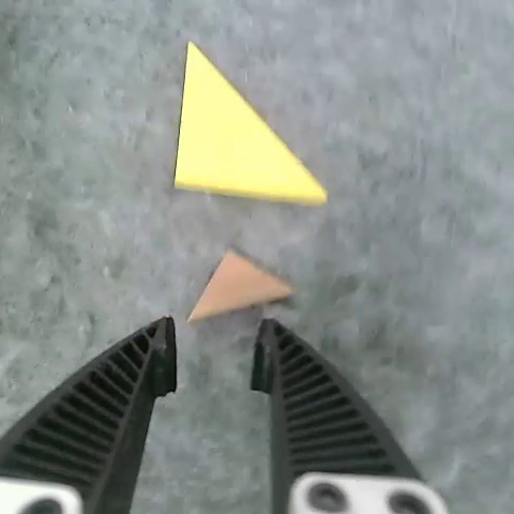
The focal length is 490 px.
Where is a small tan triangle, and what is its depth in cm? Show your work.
Location: (236, 287)
Edge pixels: (227, 251), (241, 309)
Apparent size = sqrt((241 - 227)**2 + (309 - 251)**2) = 60 px
Actual size ~ 2.6 cm
Depth = focal length * actual size / apparent size = 490 * 2.6 / 60 = 21.2 cm
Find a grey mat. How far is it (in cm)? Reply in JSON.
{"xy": [448, 107], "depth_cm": 24.8}
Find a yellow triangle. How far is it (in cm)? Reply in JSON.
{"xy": [228, 145], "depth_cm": 22.2}
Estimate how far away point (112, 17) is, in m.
0.236
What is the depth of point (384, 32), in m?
0.255
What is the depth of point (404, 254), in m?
0.225
